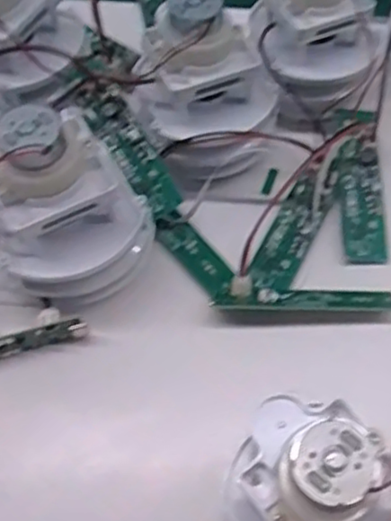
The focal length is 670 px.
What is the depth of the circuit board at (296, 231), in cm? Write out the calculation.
Edges: (331, 170), (270, 289)
Real size ≈ 6.4 cm
Apparent size = sqrt((331 - 270)^2 + (289 - 170)^2) = 134 px
Depth = focal length * real size / apparent size = 670 * 6.4 / 134 = 32.0 cm
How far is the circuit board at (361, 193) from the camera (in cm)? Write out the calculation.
Edges: (353, 137), (366, 264)
Real size ≈ 6.4 cm
Apparent size = sqrt((366 - 353)^2 + (264 - 137)^2) = 128 px
Depth = focal length * real size / apparent size = 670 * 6.4 / 128 = 33.5 cm
